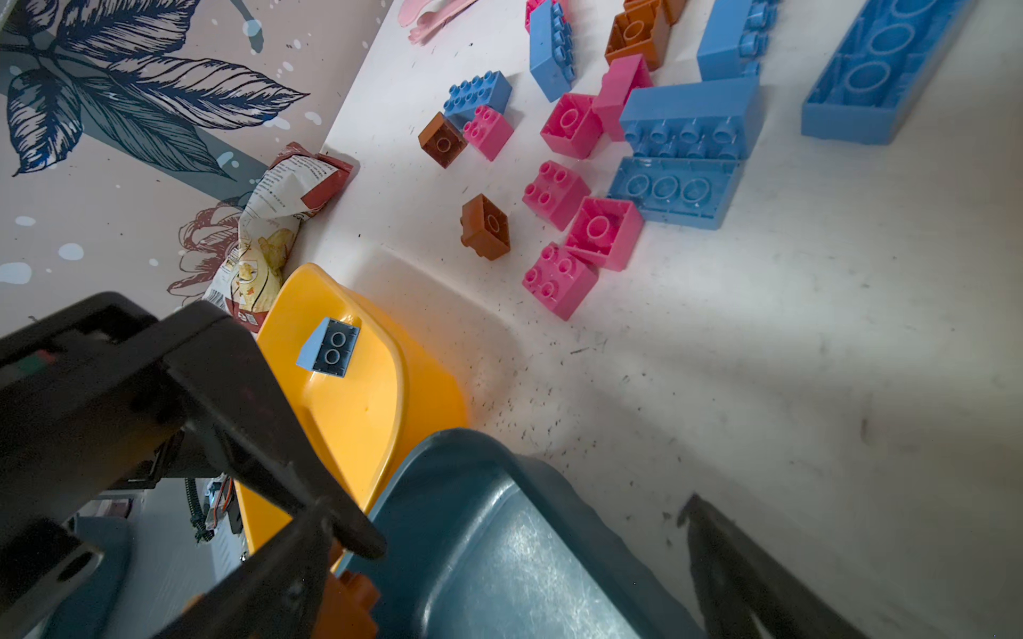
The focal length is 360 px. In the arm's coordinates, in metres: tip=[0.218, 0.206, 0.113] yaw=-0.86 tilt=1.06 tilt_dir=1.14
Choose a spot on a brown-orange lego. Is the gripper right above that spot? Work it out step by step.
Brown-orange lego: at (345, 606)
Going straight down, the gripper lands at: (636, 508)
Gap right in the image ≈ -0.040 m
Gap up in the image ≈ -0.019 m
Image right, in the arm's axes = (cos(yaw), sin(yaw)) = (cos(-0.86), sin(-0.86)) = (0.652, -0.758)
Image up, in the arm's axes = (-sin(yaw), cos(yaw)) = (0.758, 0.652)
Move = gap right · image right + gap up · image up = -0.040 · (0.652, -0.758) + (-0.019) · (0.758, 0.652) = (-0.040, 0.018) m
Goal = tip + move = (0.218, 0.206) + (-0.040, 0.018) = (0.178, 0.224) m
Distance to move = √((-0.040)² + 0.018²) = 0.044 m
Lined up (within 0.02 m)? 0.044 ≥ 0.02, so no
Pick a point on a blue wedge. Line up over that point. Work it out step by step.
Blue wedge: at (329, 347)
Going straight down, the gripper lands at: (636, 508)
Gap right in the image ≈ -0.260 m
Gap up in the image ≈ 0.126 m
Image right, in the arm's axes = (cos(yaw), sin(yaw)) = (cos(-0.86), sin(-0.86)) = (0.652, -0.758)
Image up, in the arm's axes = (-sin(yaw), cos(yaw)) = (0.758, 0.652)
Move = gap right · image right + gap up · image up = -0.260 · (0.652, -0.758) + 0.126 · (0.758, 0.652) = (-0.074, 0.279) m
Goal = tip + move = (0.218, 0.206) + (-0.074, 0.279) = (0.144, 0.485) m
Distance to move = √((-0.074)² + 0.279²) = 0.289 m
Lined up before the move (within 0.02 m)? 0.289 ≥ 0.02, so no
